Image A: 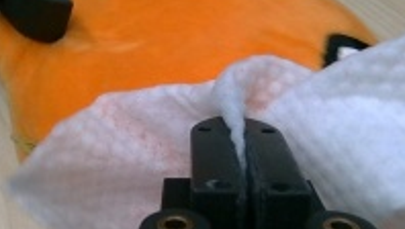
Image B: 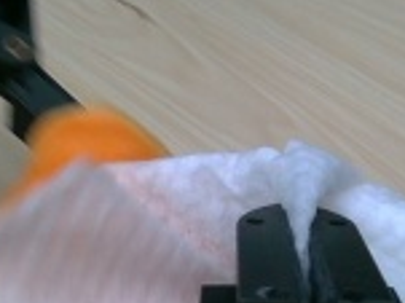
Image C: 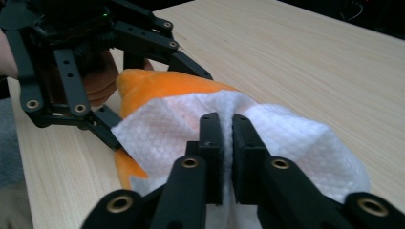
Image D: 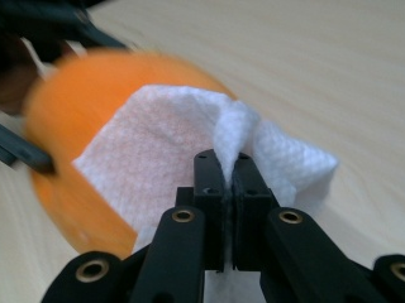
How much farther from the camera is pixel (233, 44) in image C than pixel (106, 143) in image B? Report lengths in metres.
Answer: 0.257 m
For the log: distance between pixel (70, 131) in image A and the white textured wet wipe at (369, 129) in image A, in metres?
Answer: 0.070 m
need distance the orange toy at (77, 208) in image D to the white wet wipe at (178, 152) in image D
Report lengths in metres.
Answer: 0.053 m
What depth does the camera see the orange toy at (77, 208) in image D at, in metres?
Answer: 0.120 m
